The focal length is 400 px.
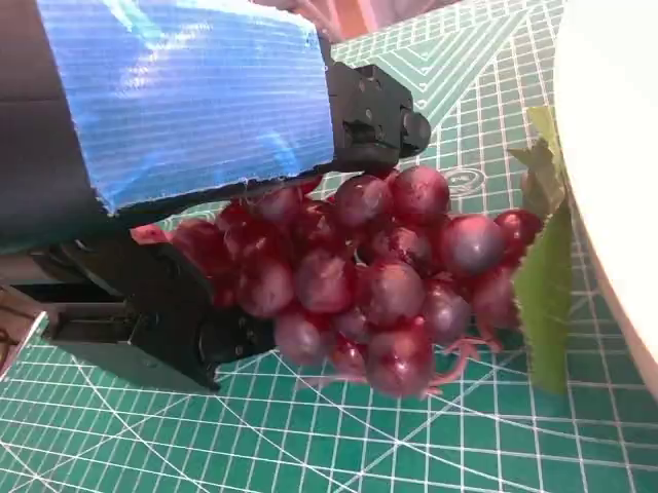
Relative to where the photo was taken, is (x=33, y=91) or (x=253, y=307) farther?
(x=253, y=307)

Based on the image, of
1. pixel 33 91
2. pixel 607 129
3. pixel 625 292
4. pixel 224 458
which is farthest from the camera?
pixel 224 458

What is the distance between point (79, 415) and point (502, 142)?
0.230m

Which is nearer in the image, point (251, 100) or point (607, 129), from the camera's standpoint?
point (251, 100)

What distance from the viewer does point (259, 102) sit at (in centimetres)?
6.5

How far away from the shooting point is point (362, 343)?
4.48 inches

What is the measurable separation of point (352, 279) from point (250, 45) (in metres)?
0.065

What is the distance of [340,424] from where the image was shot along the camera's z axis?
13.3 cm

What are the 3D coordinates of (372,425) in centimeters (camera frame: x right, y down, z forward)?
(1.4, 5.7, 12.9)

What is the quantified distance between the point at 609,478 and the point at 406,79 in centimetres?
22.1

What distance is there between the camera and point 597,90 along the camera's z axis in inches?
4.10

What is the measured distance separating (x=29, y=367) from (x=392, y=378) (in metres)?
0.217

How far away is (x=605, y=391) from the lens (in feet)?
0.358

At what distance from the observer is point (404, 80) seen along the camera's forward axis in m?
0.248

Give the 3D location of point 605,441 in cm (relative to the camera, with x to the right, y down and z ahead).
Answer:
(7.1, 4.9, 10.2)

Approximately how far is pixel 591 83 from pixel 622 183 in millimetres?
37

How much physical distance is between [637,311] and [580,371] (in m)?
0.058

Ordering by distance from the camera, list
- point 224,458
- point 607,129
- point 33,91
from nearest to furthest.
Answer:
point 33,91, point 607,129, point 224,458

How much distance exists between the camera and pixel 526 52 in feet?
0.712

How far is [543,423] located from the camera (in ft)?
0.362

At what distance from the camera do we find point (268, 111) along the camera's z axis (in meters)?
0.066

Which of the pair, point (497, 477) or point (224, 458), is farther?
point (224, 458)

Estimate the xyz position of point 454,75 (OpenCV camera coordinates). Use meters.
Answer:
(0.073, -0.100, 0.230)
